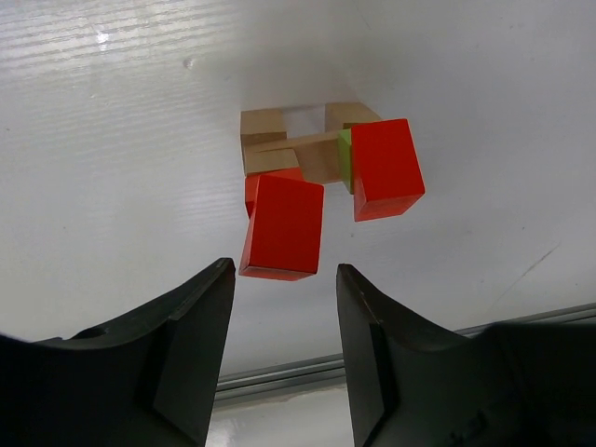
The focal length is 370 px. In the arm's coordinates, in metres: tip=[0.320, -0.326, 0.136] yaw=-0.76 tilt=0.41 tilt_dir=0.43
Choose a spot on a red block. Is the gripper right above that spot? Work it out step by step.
Red block: pixel (387, 176)
Going straight down, the gripper lands at: (283, 267)
Offset right in the image ≈ 0.045 m
Offset up in the image ≈ 0.032 m
Image right, in the arm's axes = (cos(yaw), sin(yaw)) = (cos(-0.76), sin(-0.76)) = (0.725, -0.689)
Image up, in the arm's axes = (-sin(yaw), cos(yaw)) = (0.689, 0.725)
Move = offset right * image right + offset up * image up = 0.045 * (0.725, -0.689) + 0.032 * (0.689, 0.725) = (0.055, -0.008) m
Target = tip + move = (0.320, -0.326) + (0.055, -0.008) = (0.375, -0.334) m
Length of the move = sqrt(0.055^2 + (-0.008)^2) = 0.056 m
Lined up (within 0.02 m)? 0.056 >= 0.02, so no
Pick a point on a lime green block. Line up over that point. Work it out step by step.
Lime green block: pixel (345, 140)
Going straight down, the gripper lands at: (283, 267)
Offset right in the image ≈ 0.034 m
Offset up in the image ≈ 0.042 m
Image right, in the arm's axes = (cos(yaw), sin(yaw)) = (cos(-0.76), sin(-0.76)) = (0.725, -0.689)
Image up, in the arm's axes = (-sin(yaw), cos(yaw)) = (0.689, 0.725)
Move = offset right * image right + offset up * image up = 0.034 * (0.725, -0.689) + 0.042 * (0.689, 0.725) = (0.054, 0.007) m
Target = tip + move = (0.320, -0.326) + (0.054, 0.007) = (0.374, -0.319) m
Length of the move = sqrt(0.054^2 + 0.007^2) = 0.054 m
Already lined up (within 0.02 m)? 0.054 >= 0.02, so no
